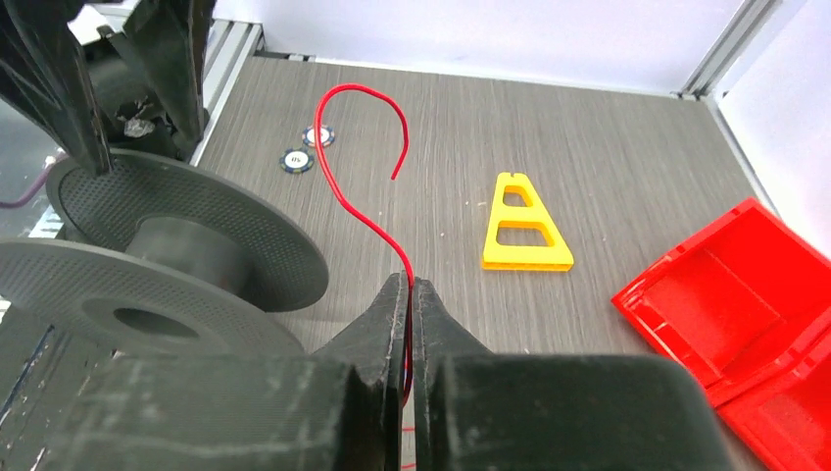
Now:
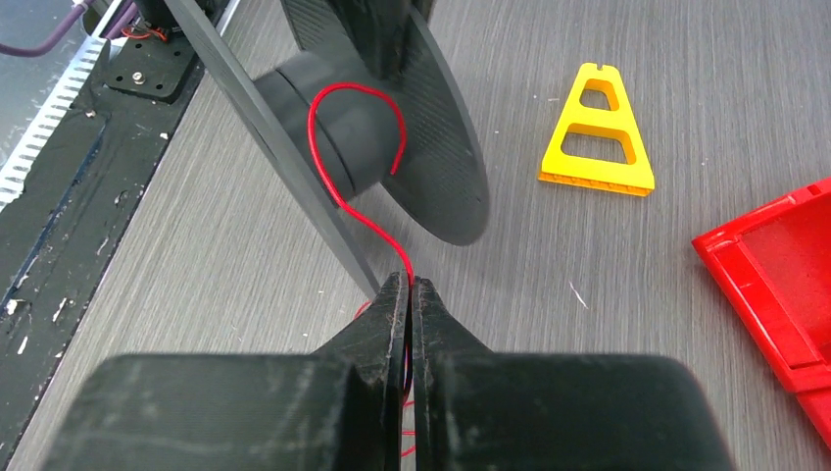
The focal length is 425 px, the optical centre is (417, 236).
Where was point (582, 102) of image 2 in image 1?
[505, 203]
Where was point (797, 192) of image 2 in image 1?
[671, 252]
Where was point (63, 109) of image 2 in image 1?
hidden
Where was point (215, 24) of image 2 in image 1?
[184, 169]
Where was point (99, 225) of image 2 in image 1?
[80, 366]
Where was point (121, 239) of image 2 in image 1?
hidden
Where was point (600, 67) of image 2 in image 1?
[512, 174]
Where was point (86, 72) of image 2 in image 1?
[58, 224]
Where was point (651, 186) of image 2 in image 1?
[570, 262]
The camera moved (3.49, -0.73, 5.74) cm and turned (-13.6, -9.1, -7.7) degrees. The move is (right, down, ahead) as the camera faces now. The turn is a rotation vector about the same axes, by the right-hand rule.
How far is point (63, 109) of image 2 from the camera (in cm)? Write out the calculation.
Match in image 1: hidden, so can't triangulate
Depth by eye ≈ 38.9 cm
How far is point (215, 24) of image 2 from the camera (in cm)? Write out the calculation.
Match in image 1: (184, 169)
Lens distortion: small
With the camera's turn undone = (184, 169) rotated by (13.6, 9.1, 7.7) degrees = (269, 41)
Parallax in x = 269 − 215 = 54 px
Pixels from centre = 269 − 417 = -148 px
Depth = (focal length × move right − pixels from centre × move ahead) ÷ parallax = (425 × 3.49 − (-148) × 5.74) ÷ 54 = (1483.25 − (-849.52)) ÷ 54 = 2332.77 ÷ 54 = 43.2 cm
